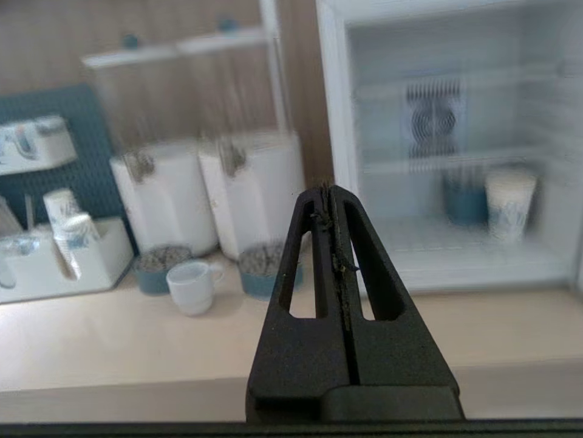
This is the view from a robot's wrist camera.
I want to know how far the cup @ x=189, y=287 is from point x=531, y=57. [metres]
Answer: Roughly 0.688 metres.
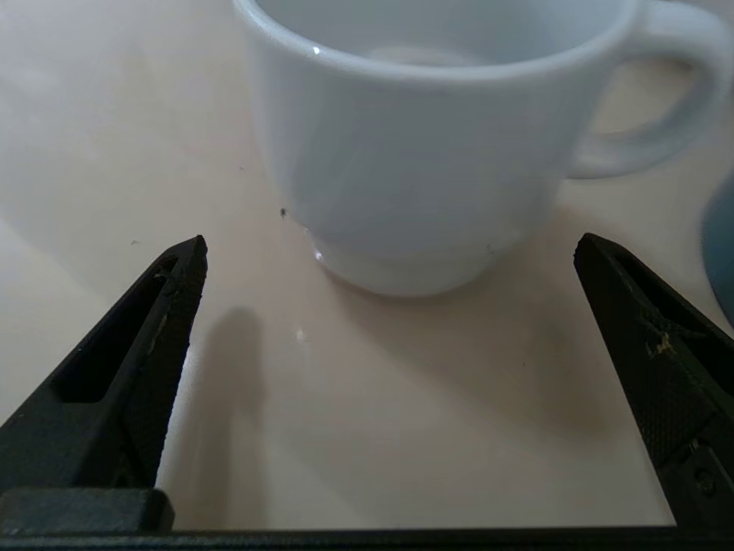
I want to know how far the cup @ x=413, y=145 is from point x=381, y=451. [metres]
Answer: Roughly 0.074 metres.
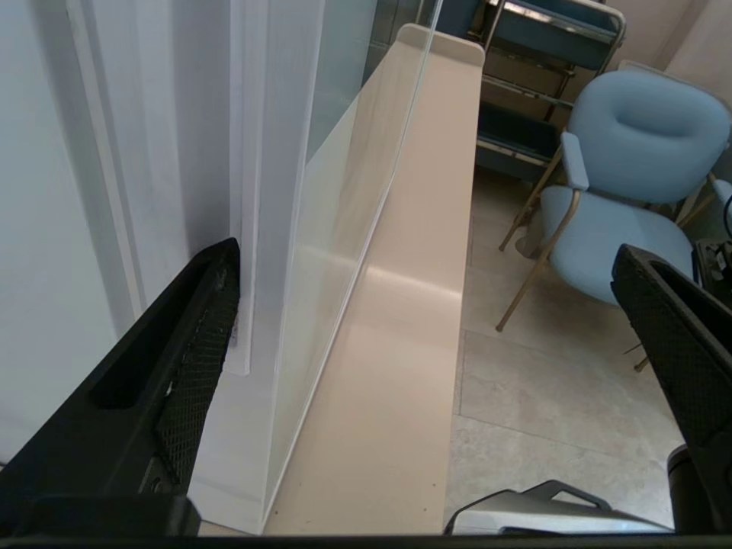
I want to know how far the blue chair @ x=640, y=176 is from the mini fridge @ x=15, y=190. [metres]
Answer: Roughly 1.778 metres.
